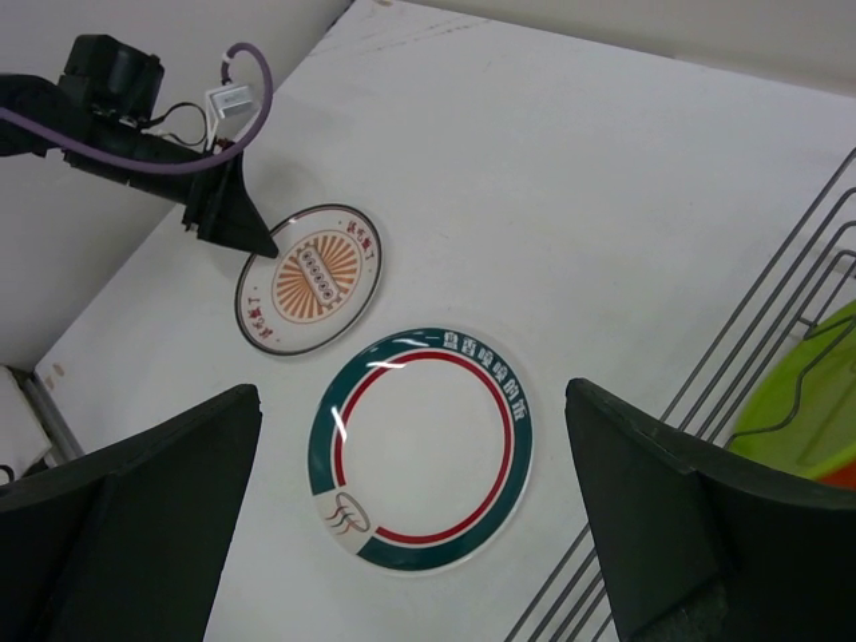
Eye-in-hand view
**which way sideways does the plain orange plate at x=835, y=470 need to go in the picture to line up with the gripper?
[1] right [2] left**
2

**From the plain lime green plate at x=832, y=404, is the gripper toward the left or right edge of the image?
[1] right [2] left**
2

